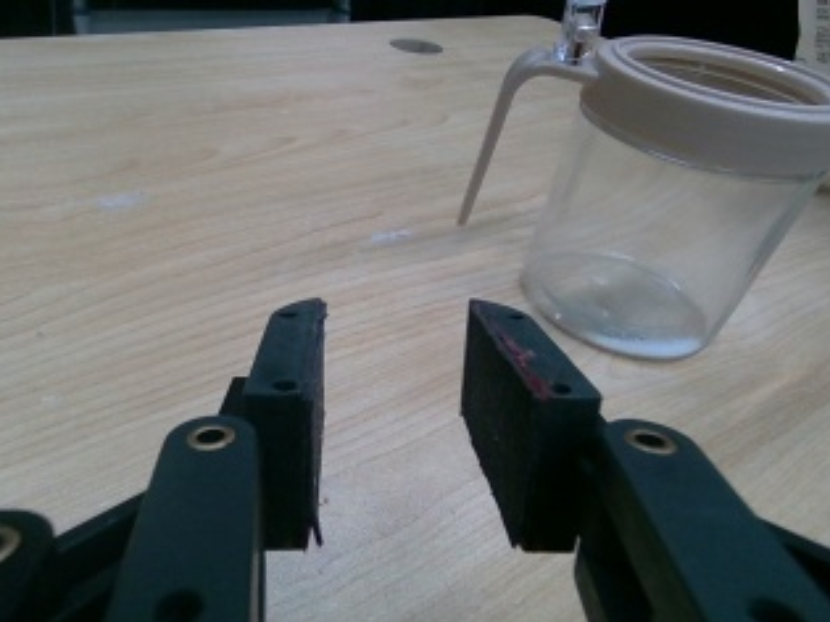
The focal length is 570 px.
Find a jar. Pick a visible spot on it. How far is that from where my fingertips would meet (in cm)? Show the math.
Where the fingertips would meet: pixel (389, 354), depth ≈ 11.4 cm
Jar: pixel (686, 198), depth ≈ 17.4 cm
Forward = object depth − fingertip depth = 17.4 − 11.4 = 6.0 cm
Right of the fingertips ≈ 9.6 cm
Down from the fingertips ≈ -4.4 cm
Total distance = √(forward² + right² + down²) = √(6.0² + 9.6² + (-4.4)²) = 12.1 cm
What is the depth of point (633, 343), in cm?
20.8
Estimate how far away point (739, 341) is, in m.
0.227
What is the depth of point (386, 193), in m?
0.295
